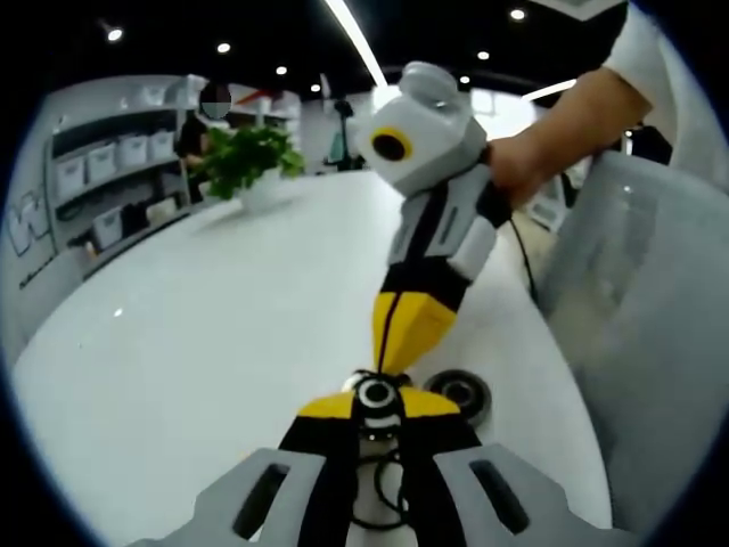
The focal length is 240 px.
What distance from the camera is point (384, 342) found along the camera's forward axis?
0.133 meters

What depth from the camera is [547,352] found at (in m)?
0.154

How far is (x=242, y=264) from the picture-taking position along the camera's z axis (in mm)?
338

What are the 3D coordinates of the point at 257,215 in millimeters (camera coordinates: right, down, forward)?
(-337, -190, 641)

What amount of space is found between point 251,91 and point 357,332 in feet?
14.684

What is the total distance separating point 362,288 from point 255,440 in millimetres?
182

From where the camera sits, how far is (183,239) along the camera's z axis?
0.534m

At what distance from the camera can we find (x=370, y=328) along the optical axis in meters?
0.202

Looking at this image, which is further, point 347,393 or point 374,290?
point 374,290

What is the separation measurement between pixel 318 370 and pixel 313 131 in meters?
5.230

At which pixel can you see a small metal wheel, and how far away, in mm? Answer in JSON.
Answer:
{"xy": [376, 397], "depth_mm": 120}

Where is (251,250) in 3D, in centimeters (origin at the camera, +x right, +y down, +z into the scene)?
(-21.6, -5.4, 39.2)

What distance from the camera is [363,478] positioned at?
95 mm

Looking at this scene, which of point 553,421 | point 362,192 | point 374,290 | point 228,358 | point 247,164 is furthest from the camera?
point 362,192

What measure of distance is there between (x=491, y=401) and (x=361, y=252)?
26.9cm

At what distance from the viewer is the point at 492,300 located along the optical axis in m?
0.224

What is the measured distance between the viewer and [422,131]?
0.120m

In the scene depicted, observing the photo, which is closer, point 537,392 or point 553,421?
point 553,421
